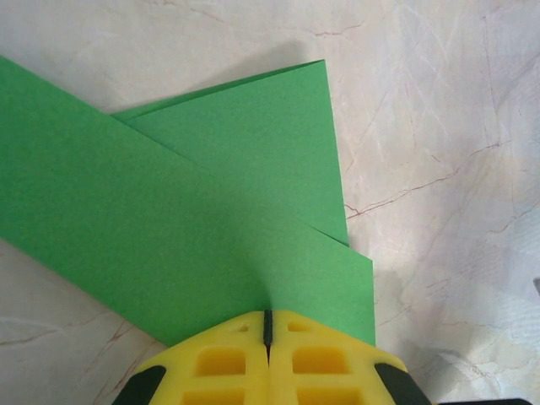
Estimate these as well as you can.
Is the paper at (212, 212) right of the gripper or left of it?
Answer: left
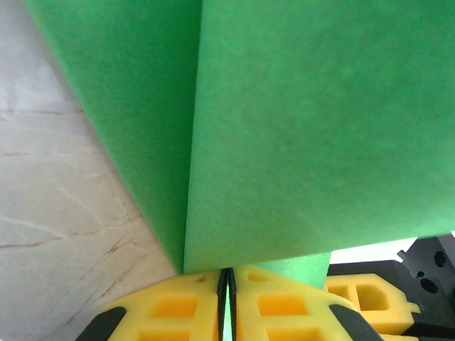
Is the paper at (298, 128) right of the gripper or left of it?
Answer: right
